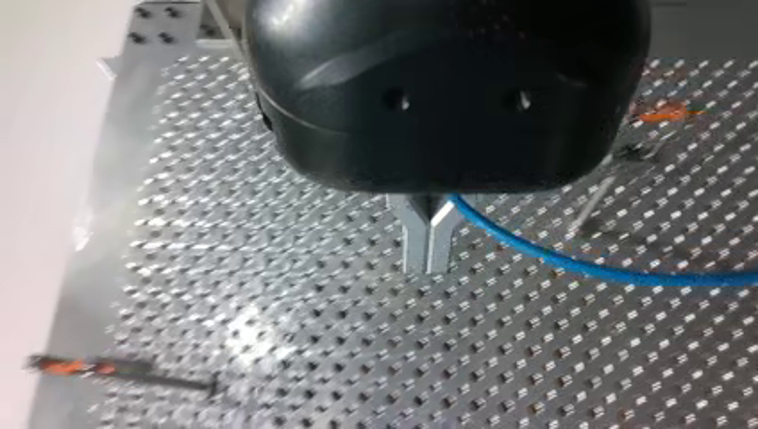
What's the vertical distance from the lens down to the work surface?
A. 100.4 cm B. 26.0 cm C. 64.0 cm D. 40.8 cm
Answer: D
